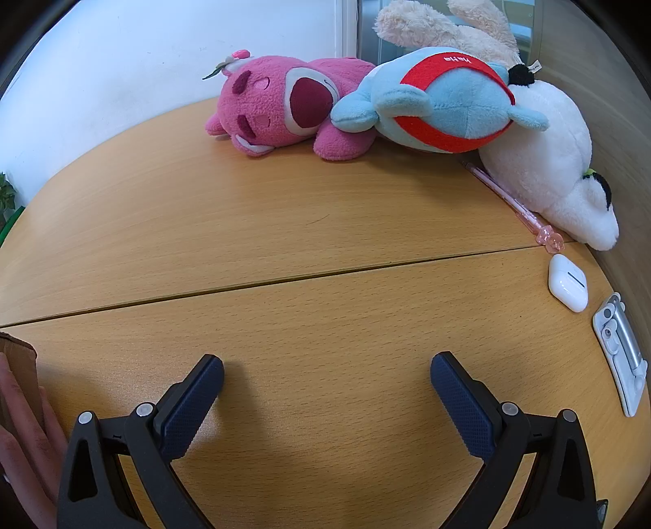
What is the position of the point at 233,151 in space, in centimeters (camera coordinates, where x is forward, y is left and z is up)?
(25.6, 11.1, 15.9)

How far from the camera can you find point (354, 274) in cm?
14.5

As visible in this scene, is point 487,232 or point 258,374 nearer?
point 258,374

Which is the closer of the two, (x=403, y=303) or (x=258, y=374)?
(x=258, y=374)

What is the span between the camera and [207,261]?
15.3 centimetres

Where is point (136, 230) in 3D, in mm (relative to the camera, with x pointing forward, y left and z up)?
(179, 175, 49)

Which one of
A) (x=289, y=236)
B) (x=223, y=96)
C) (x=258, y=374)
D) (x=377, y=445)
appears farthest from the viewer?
(x=223, y=96)

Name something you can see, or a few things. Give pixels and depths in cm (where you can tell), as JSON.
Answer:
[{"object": "cardboard box", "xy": [18, 366]}, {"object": "desk", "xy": [326, 228], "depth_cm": 16.8}, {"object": "pink pen", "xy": [509, 195], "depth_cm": 19.0}, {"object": "blue plush", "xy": [444, 102], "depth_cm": 11.1}, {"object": "white clip", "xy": [621, 354]}, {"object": "pink plush", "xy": [285, 106], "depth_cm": 18.8}]

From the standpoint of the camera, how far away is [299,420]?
98mm

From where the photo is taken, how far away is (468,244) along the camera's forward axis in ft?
0.524

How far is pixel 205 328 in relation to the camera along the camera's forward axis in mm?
125

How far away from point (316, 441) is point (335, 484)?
22 mm

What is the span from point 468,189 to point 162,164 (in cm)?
37.5

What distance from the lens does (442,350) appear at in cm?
11.6

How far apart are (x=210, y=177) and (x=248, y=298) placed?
0.163 metres

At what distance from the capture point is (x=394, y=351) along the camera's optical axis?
11.7 centimetres

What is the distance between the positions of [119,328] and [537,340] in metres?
0.271

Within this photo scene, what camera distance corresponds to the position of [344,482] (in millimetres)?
81
